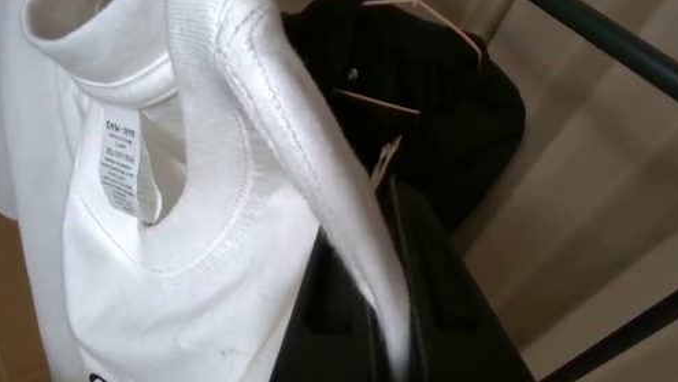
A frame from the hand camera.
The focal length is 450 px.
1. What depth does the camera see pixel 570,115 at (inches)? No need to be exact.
About 27 inches
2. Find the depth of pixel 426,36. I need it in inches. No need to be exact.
About 22 inches
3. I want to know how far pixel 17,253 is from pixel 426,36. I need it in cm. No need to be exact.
About 132 centimeters
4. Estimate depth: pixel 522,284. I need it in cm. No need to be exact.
About 84 centimeters
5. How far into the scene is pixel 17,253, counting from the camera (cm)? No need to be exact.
About 127 centimeters
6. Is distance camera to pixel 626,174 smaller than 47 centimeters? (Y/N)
N
